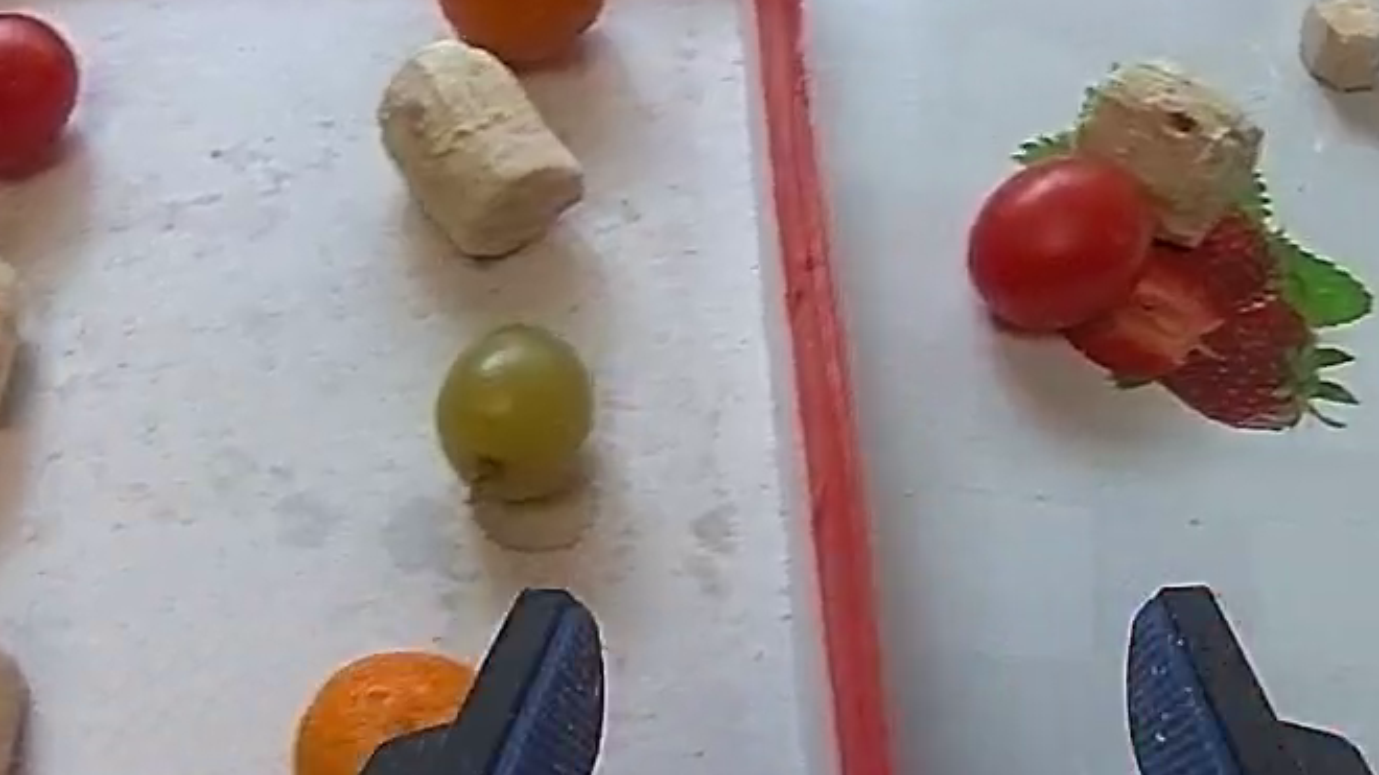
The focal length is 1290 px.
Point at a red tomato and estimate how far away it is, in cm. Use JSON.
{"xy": [1058, 241], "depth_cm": 23.1}
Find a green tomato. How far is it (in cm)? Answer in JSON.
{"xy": [512, 400], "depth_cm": 19.2}
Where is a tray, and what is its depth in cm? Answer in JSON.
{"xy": [212, 504], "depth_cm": 19.4}
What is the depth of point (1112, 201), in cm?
23.5
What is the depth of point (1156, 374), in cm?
24.5
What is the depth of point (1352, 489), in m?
0.23
